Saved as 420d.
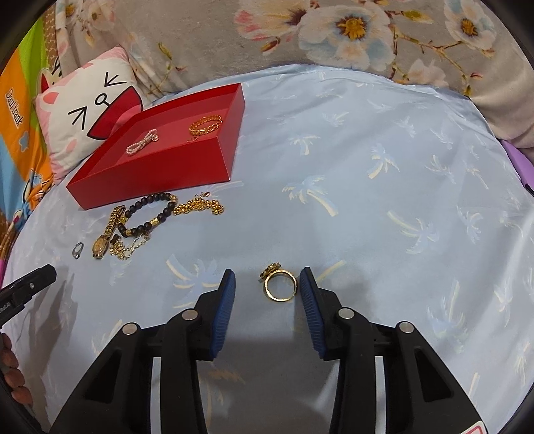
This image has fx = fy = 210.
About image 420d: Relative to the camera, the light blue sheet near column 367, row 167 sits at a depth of 7.5 inches.
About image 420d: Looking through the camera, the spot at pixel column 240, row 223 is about 6.5 inches away.
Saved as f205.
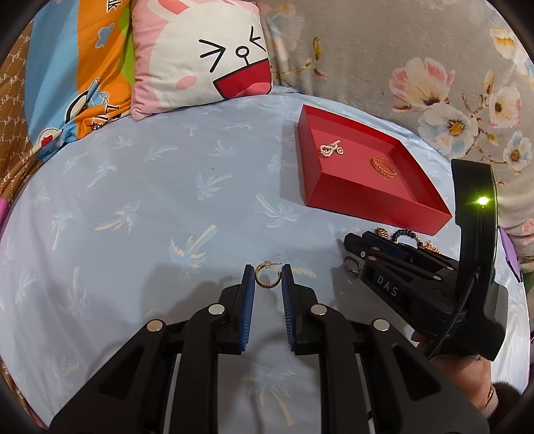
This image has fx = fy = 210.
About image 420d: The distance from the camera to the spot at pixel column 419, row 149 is 7.9 inches.
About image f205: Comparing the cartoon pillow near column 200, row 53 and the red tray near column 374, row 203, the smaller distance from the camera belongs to the red tray.
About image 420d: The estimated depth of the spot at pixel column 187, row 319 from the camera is 2.9 inches.
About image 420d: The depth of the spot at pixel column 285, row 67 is 15.2 inches.
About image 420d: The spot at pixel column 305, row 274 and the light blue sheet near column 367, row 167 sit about 5.6 inches from each other.
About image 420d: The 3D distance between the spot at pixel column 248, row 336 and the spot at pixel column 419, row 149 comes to 10.8 inches.
